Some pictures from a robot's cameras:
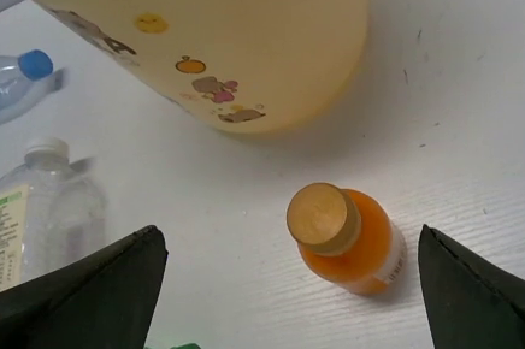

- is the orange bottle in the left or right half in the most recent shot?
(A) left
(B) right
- B
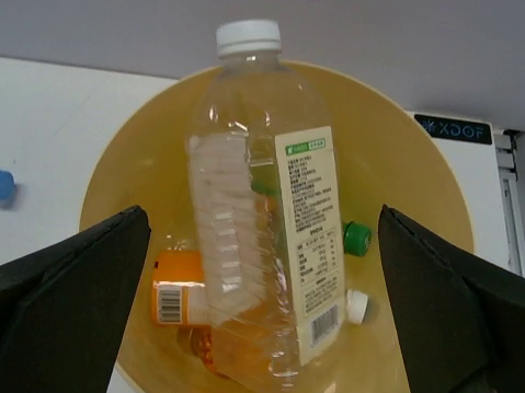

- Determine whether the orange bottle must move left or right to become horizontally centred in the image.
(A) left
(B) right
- B
